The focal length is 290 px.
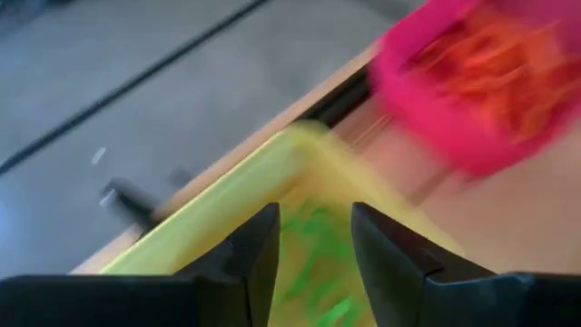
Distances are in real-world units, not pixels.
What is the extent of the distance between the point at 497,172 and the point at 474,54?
0.336ft

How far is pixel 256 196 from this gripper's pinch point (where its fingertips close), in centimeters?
11.4

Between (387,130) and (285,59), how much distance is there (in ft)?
4.351

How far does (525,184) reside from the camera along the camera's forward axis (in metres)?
0.218

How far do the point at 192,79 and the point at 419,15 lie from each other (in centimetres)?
143.9

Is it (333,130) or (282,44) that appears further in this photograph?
(282,44)

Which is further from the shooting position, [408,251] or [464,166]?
[464,166]

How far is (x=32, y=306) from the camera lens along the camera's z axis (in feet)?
0.116

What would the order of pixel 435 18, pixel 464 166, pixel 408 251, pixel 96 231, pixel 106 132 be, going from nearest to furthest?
pixel 408 251 < pixel 464 166 < pixel 435 18 < pixel 96 231 < pixel 106 132

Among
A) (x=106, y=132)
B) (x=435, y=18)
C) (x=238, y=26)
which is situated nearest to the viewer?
(x=435, y=18)

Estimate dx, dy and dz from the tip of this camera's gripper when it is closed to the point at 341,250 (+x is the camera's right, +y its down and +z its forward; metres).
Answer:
(0.025, 0.041, 0.101)

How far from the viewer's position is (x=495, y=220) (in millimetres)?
210

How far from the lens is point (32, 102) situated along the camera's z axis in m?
1.558

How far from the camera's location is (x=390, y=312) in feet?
0.247

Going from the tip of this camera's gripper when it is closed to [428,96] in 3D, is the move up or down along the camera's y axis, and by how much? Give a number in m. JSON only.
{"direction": "up", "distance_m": 0.064}

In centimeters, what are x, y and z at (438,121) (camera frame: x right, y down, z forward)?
(10.0, -3.0, 20.0)

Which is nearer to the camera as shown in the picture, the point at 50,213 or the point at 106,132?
the point at 50,213

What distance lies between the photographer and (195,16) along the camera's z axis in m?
1.720

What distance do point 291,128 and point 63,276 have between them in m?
0.157

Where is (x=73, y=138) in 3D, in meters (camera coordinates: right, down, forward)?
(-1.061, -0.133, 1.413)

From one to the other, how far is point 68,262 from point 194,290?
1453mm

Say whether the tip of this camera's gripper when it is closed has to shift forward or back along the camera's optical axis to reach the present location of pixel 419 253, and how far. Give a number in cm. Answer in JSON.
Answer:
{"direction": "back", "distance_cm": 4.2}

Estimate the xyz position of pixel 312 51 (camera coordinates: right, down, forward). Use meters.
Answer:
(0.102, -0.577, 1.478)

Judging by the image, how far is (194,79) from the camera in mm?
1489

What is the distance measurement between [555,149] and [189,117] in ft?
4.467

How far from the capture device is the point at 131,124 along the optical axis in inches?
55.41

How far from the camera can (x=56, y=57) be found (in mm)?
1698
